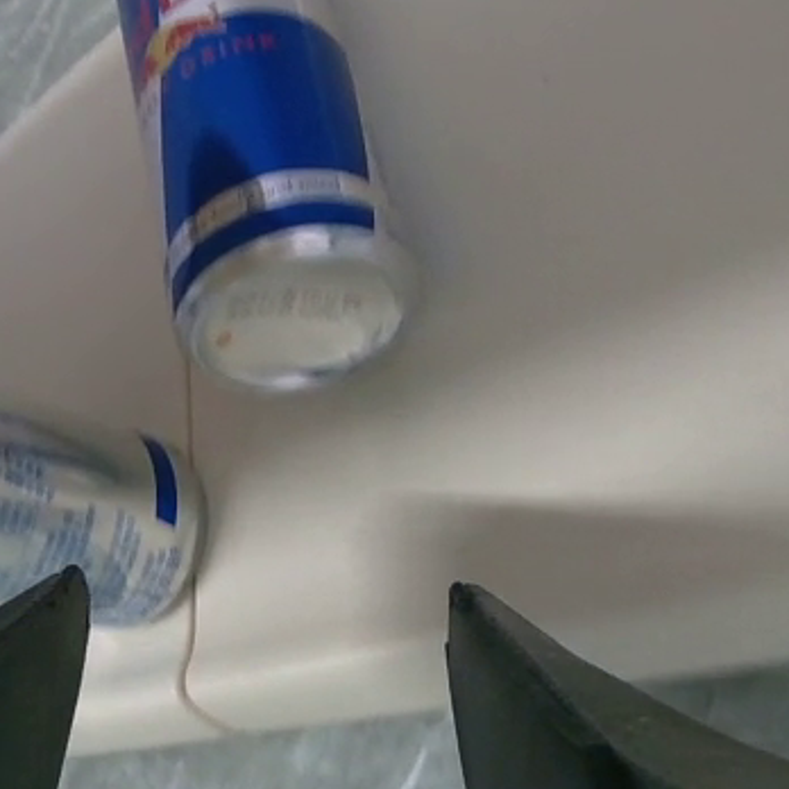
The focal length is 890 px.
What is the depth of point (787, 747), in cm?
15.3
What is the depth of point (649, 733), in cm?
8.4
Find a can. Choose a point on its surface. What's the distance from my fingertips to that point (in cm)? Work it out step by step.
Where the fingertips would meet: pixel (265, 599), depth ≈ 14.9 cm
Can: pixel (291, 273), depth ≈ 17.2 cm
Forward = object depth - fingertip depth = 17.2 - 14.9 = 2.3 cm
Right of the fingertips ≈ 0.4 cm
Down from the fingertips ≈ -6.0 cm
Straight-line distance = √(forward² + right² + down²) = √(2.3² + 0.4² + (-6.0)²) = 6.4 cm
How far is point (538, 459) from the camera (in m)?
0.17
